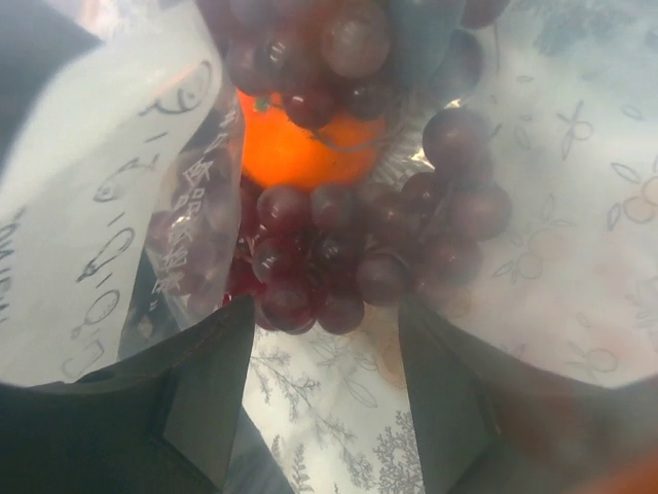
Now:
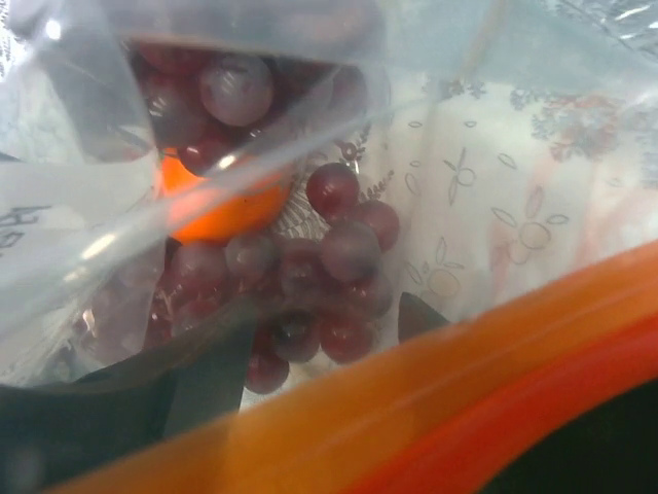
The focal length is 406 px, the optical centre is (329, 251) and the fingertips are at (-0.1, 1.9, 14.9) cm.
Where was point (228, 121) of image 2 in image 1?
[341, 73]
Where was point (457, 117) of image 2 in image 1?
[574, 68]
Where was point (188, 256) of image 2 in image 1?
[274, 198]
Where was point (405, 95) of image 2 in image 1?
[516, 49]
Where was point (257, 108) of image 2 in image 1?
[372, 62]
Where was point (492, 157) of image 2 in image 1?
[615, 110]
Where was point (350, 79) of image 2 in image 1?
[464, 40]
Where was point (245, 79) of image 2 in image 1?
[367, 31]
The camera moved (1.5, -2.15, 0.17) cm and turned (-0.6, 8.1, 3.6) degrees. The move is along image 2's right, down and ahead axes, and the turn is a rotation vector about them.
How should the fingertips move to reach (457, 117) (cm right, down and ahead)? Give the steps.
Match in image 1: (574, 68)
Lens distortion: small
With the camera's turn undone = (574, 68) rotated by (0.6, -8.1, -3.6) degrees = (491, 63)
Disparity in y = 63 − 117 = -54 px
Pixels from centre = 63 − 251 = -188 px
Depth = (focal length × move down − pixels from centre × move ahead) ÷ disparity = (406 × (-2.15) − (-188) × 0.17) ÷ (-54) = (-872.9 − (-31.96)) ÷ (-54) = -840.94 ÷ (-54) = 15.6 cm
Right of the camera = (x − centre x) × depth ÷ focal length = (457 − 329) × 15.6 ÷ 406 = 4.9 cm
Down from the camera = (y − centre y) × depth ÷ focal length = (117 − 251) × 15.6 ÷ 406 = -5.1 cm
Offset = (right, down, depth) − fingertips = (4.9, -5.1, 15.6) − (-0.1, 1.9, 14.9) = (5.0, -7.0, 0.7) cm
Between the fingers? no
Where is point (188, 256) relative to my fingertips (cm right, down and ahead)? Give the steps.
Match in image 1: (274, 198)
Lens distortion: small
With the camera's turn undone = (274, 198) rotated by (0.6, -8.1, -3.6) degrees = (210, 197)
Disparity in y = 197 − 256 = -59 px
Pixels from centre = 197 − 251 = -54 px
Depth = (focal length × move down − pixels from centre × move ahead) ÷ disparity = (406 × (-2.15) − (-54) × 0.17) ÷ (-59) = (-872.9 − (-9.18)) ÷ (-59) = -863.72 ÷ (-59) = 14.6 cm
Right of the camera = (x − centre x) × depth ÷ focal length = (188 − 329) × 14.6 ÷ 406 = -5.1 cm
Down from the camera = (y − centre y) × depth ÷ focal length = (256 − 251) × 14.6 ÷ 406 = 0.2 cm
Offset = (right, down, depth) − fingertips = (-5.1, 0.2, 14.6) − (-0.1, 1.9, 14.9) = (-5.0, -1.7, -0.3) cm
Between the fingers? maybe
